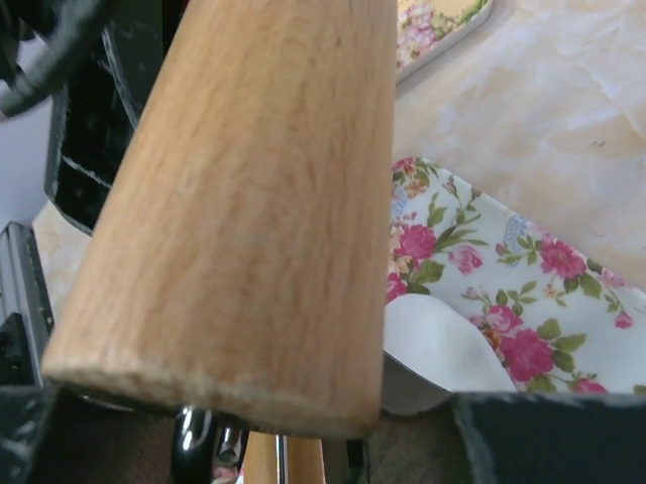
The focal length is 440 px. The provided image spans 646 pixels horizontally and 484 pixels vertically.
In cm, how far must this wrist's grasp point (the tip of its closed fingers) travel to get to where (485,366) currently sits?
13.6

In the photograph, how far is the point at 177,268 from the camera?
0.213 ft

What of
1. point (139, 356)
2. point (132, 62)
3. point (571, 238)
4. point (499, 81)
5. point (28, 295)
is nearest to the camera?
point (139, 356)

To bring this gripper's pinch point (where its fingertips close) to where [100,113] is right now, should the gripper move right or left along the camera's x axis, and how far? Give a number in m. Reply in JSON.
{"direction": "left", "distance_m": 0.066}

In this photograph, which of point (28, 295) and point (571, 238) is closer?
point (571, 238)

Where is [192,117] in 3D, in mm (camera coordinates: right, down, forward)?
(-25, -23, 80)

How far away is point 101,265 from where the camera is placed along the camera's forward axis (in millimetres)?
69

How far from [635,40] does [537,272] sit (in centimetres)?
15.4

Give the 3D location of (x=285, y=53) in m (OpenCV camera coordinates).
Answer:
(-0.008, -0.038, 0.087)

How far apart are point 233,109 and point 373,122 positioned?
0.030 meters

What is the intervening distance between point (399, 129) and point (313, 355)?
296 mm

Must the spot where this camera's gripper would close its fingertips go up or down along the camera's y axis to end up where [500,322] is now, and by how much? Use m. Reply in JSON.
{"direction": "down", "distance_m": 0.022}

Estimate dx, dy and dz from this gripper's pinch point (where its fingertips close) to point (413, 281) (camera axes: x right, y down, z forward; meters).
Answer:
(0.071, 0.004, 0.132)

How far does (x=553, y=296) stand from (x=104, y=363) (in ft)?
0.773

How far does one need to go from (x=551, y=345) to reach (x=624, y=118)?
13.6cm

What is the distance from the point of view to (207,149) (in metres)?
0.075

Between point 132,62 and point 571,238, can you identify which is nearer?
point 132,62

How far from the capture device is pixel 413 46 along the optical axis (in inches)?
14.03

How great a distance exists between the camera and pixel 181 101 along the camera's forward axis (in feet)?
0.275

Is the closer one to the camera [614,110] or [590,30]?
[614,110]

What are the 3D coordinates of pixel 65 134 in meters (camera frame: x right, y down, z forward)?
(-0.092, -0.038, 0.148)

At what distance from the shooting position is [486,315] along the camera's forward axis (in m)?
0.250

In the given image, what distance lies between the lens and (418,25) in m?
0.362

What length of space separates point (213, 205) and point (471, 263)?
224mm

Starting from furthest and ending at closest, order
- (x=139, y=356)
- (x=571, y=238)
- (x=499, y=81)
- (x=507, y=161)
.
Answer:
(x=499, y=81), (x=507, y=161), (x=571, y=238), (x=139, y=356)

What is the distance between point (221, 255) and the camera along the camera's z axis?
0.066m

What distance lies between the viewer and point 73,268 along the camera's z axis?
0.512 meters
